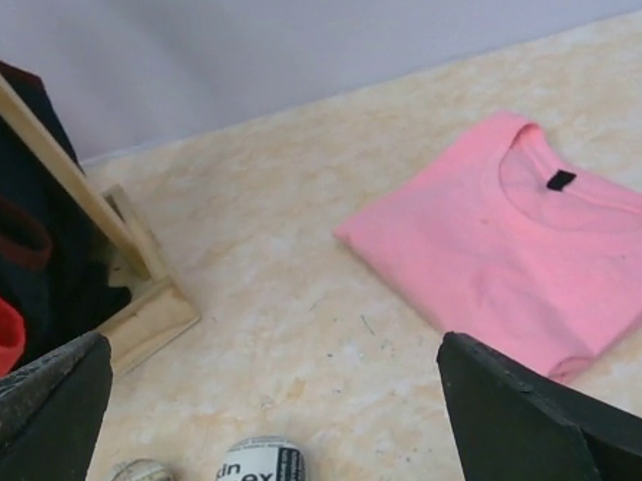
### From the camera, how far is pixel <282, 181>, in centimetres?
Somewhere near 64.3 centimetres.

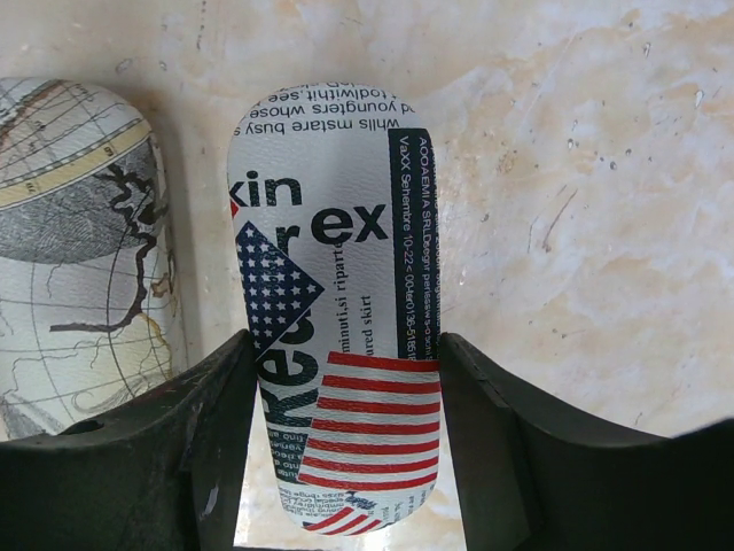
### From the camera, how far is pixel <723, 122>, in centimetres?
Somewhere near 17.6 centimetres.

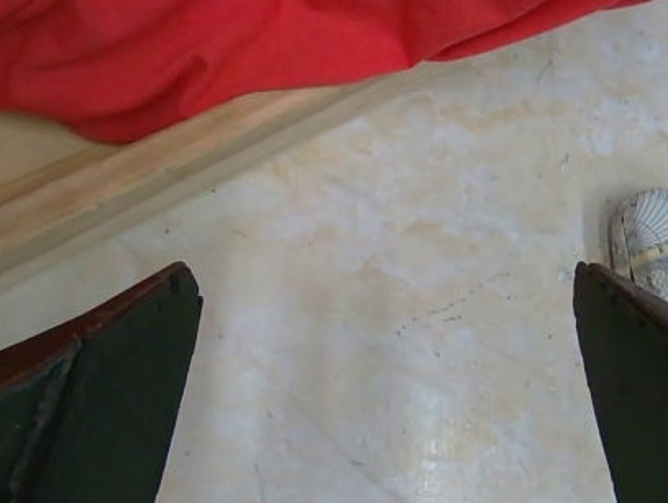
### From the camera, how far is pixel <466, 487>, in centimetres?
Somewhere near 28.9 centimetres.

